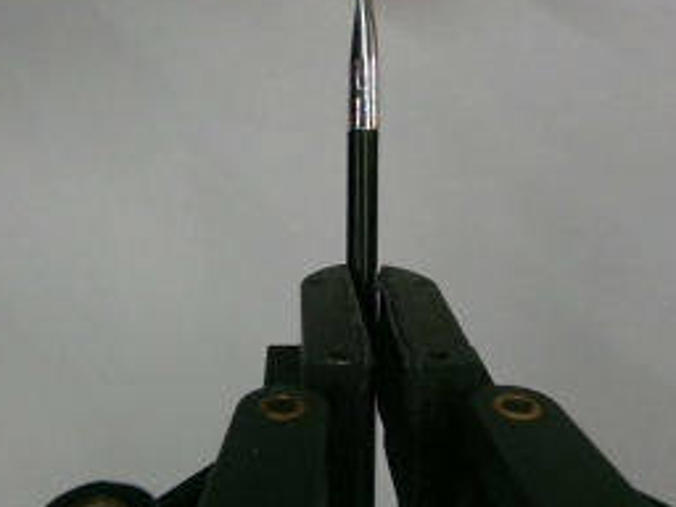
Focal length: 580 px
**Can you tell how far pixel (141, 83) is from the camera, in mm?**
roughly 243 mm

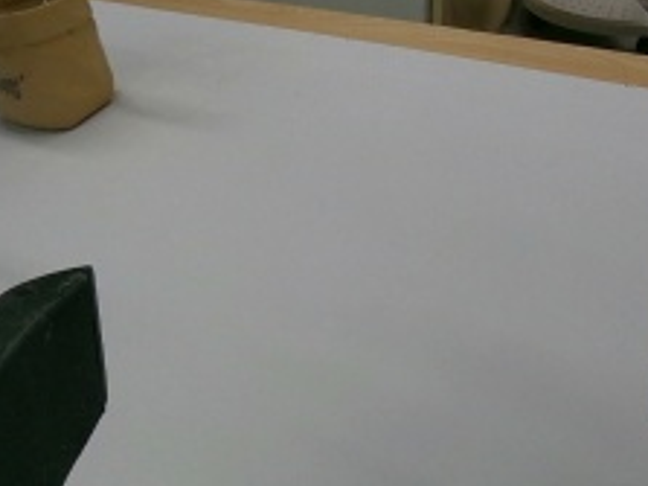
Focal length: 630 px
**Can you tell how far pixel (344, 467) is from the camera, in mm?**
roughly 208 mm

